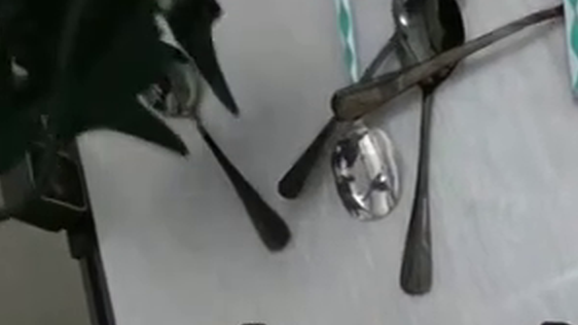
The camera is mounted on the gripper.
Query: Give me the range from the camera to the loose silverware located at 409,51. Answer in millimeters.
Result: roughly 358 mm
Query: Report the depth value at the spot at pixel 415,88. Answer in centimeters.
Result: roughly 35.6 cm
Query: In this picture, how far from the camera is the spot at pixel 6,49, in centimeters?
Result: roughly 29.9 cm
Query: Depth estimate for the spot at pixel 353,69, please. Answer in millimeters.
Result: roughly 372 mm
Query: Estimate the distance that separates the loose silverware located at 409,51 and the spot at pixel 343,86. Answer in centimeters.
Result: roughly 4.4 cm
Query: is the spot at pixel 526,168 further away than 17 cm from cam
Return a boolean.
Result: true
